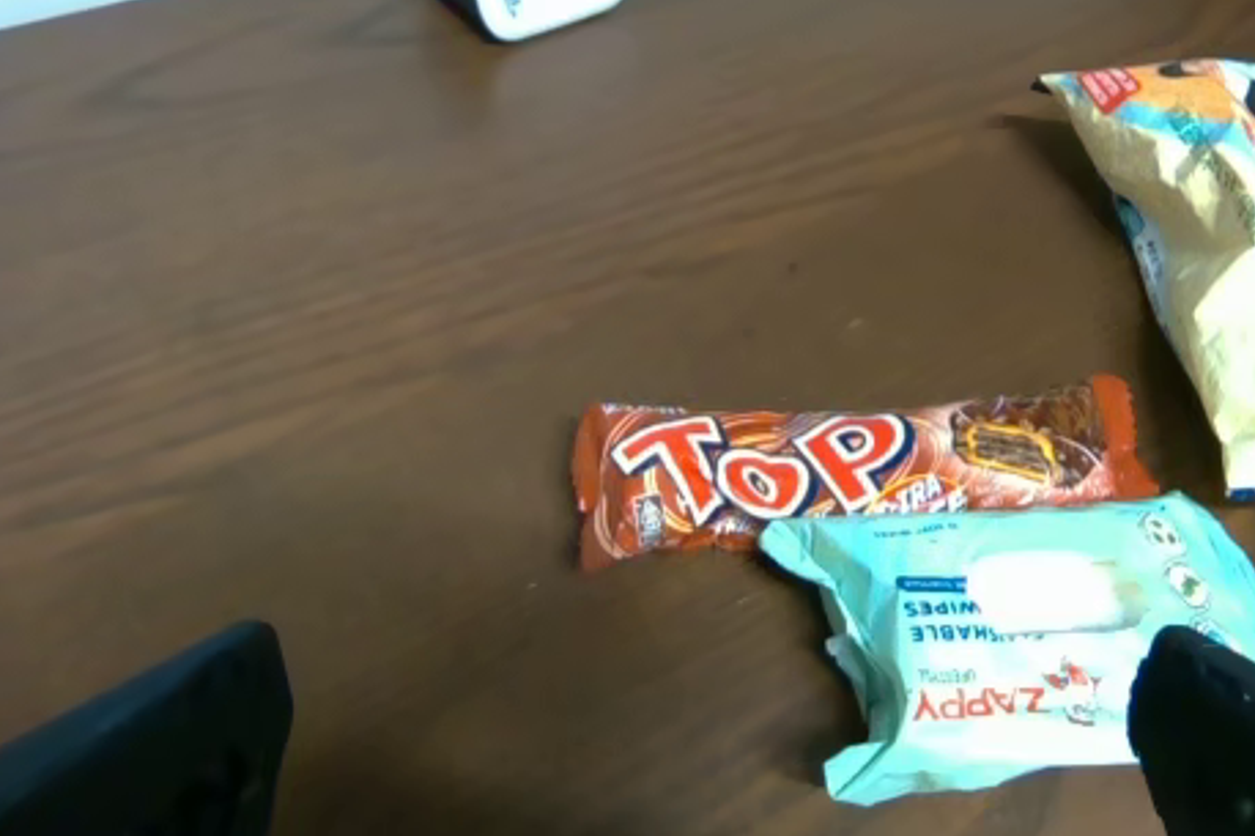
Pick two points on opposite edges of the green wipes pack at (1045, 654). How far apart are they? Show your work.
Actual span ~ 5.9 cm
Opposite edges: (1024, 510), (1061, 762)
Apparent span = sqrt((1061 - 1024)**2 + (762 - 510)**2) = 255 px
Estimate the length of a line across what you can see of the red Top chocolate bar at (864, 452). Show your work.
Actual span ~ 17.2 cm
Opposite edges: (575, 489), (1132, 418)
Apparent span = sqrt((1132 - 575)**2 + (489 - 418)**2) = 562 px
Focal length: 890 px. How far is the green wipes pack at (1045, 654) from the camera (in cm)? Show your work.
Distance from the camera = focal length * actual span / apparent span = 890 * 5.9 / 255 = 20.6 cm
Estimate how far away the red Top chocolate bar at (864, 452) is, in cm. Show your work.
Distance from the camera = focal length * actual span / apparent span = 890 * 17.2 / 562 = 27.2 cm
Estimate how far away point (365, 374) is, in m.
0.299
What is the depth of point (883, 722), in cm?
20.5
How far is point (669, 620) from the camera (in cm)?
24.3
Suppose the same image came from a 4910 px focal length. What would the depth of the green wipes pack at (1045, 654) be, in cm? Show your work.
Distance from the camera = focal length * actual span / apparent span = 4910 * 5.9 / 255 = 113.6 cm
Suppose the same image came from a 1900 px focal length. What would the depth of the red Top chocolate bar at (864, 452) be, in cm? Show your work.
Distance from the camera = focal length * actual span / apparent span = 1900 * 17.2 / 562 = 58.1 cm
